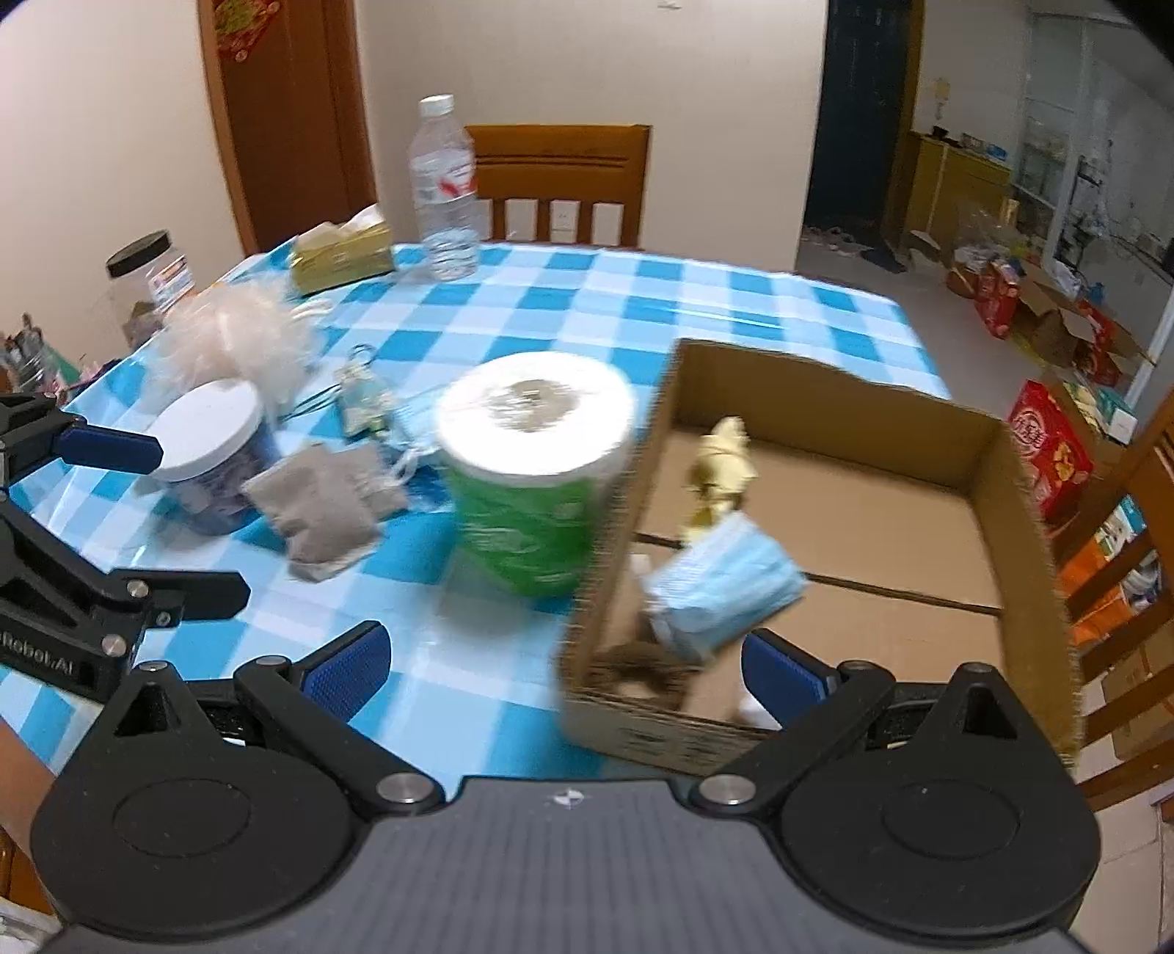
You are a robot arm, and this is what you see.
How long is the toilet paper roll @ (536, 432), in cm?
Around 12.1 centimetres long.
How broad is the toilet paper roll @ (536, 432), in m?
About 0.084 metres.
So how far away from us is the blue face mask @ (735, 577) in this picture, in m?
Estimated at 0.259 metres.
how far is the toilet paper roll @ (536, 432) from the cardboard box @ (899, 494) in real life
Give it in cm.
~26.4 centimetres
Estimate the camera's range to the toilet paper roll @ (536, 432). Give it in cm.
25.2 centimetres or so.
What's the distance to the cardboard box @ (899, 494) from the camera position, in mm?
About 336 millimetres from the camera.
